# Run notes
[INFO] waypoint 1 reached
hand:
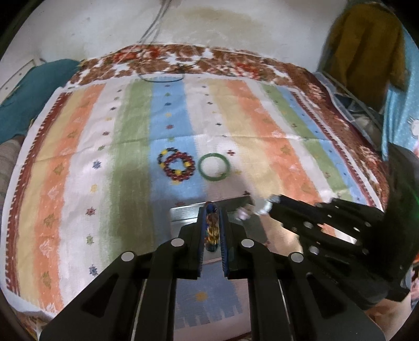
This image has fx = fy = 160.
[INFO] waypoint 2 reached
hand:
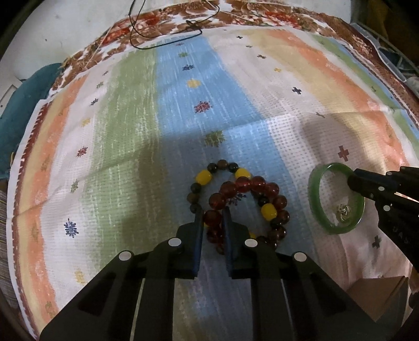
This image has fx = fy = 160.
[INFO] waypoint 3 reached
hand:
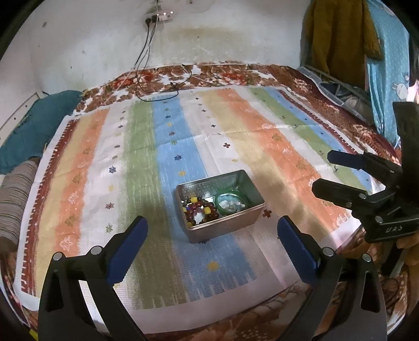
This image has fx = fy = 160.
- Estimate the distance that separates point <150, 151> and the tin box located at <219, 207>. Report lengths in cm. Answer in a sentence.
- The tin box located at <219, 207> lies at a distance from point <150, 151> of about 25.9 cm.
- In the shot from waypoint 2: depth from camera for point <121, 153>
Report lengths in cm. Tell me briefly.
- The camera is separated from point <121, 153> by 16.6 cm.
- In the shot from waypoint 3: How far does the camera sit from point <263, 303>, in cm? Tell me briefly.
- The camera depth at point <263, 303> is 18.5 cm.
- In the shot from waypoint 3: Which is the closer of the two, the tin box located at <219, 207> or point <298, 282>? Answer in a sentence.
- When the tin box located at <219, 207> and point <298, 282> are compared by distance to the camera, the closer is point <298, 282>.
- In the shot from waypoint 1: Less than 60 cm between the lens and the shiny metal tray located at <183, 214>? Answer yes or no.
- yes
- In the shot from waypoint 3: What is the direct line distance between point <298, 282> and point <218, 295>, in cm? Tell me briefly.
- The 3D distance between point <298, 282> and point <218, 295> comes to 14.1 cm.
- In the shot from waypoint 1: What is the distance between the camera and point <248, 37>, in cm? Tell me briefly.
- From the lens, point <248, 37> is about 71.8 cm away.
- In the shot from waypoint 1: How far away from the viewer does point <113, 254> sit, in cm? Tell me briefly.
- Point <113, 254> is at a depth of 21.4 cm.
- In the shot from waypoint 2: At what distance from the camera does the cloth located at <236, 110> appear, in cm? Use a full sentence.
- The distance from the camera to the cloth located at <236, 110> comes out to 17.6 cm.
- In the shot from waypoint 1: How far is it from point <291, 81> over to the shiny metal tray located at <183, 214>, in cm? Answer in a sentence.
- The segment joining point <291, 81> and the shiny metal tray located at <183, 214> has a length of 102.3 cm.
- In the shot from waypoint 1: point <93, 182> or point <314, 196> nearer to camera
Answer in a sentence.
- Between point <314, 196> and point <93, 182>, the nearer to the camera turns out to be point <93, 182>.
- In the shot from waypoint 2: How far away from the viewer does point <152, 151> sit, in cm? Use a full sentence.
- The distance from the camera to point <152, 151> comes out to 16.2 cm.
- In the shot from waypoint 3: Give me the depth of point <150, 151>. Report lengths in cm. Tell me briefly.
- Point <150, 151> is at a depth of 43.3 cm.
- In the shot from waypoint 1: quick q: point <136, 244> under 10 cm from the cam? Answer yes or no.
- no
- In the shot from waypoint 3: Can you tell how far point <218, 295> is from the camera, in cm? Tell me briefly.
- Point <218, 295> sits 20.0 cm from the camera.
